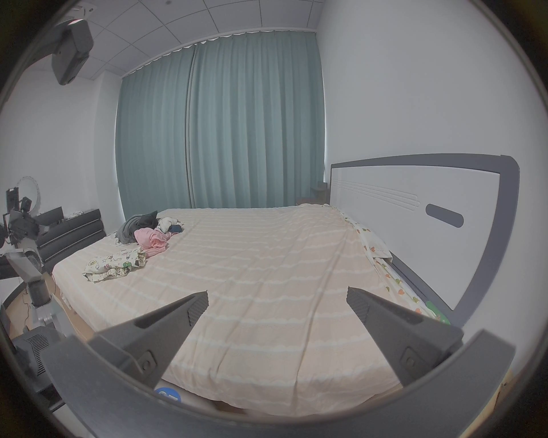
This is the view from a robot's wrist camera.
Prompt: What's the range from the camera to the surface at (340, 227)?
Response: 67.4 cm

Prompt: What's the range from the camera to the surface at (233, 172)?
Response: 176.1 cm

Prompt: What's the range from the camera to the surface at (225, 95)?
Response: 145.5 cm

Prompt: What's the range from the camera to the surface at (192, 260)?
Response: 60.9 cm

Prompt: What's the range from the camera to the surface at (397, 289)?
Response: 38.1 cm

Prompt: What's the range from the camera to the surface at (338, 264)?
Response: 49.3 cm

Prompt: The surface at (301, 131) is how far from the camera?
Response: 162.6 cm

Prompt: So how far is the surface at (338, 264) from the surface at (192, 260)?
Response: 61.3 cm

